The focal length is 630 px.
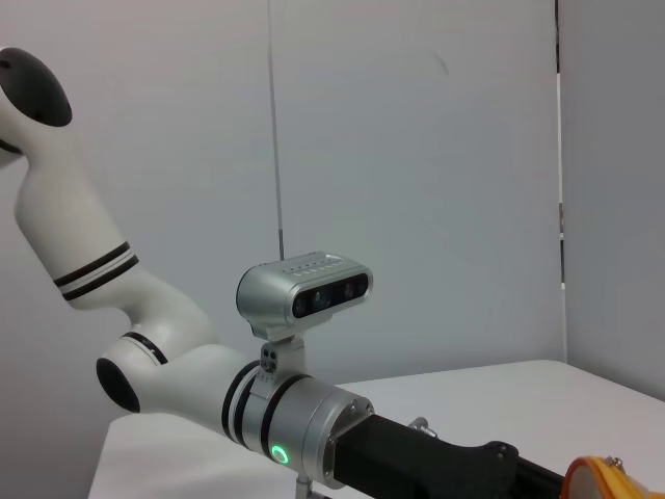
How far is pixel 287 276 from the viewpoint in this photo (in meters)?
0.414

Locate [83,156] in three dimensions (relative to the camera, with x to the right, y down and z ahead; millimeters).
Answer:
(-311, -115, 771)

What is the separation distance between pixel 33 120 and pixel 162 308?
17.2 centimetres

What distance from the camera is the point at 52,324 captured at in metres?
0.776

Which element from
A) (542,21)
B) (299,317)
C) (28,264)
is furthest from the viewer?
(542,21)

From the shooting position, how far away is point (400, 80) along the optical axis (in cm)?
85.7

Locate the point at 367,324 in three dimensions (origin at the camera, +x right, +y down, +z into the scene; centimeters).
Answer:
(3.9, 10.4, 88.6)

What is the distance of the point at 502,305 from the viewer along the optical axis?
0.932 metres

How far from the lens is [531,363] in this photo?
93.5 centimetres

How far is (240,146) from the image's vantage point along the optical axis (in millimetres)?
813

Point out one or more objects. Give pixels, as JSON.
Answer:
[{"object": "bag", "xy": [614, 480]}]

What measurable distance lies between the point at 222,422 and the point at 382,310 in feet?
1.520

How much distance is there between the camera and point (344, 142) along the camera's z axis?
0.848 meters

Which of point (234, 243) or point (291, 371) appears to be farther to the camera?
point (234, 243)

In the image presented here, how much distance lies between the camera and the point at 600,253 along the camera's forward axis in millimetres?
857

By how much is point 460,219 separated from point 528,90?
0.205m

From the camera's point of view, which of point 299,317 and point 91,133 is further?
point 91,133

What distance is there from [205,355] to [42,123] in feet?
0.695
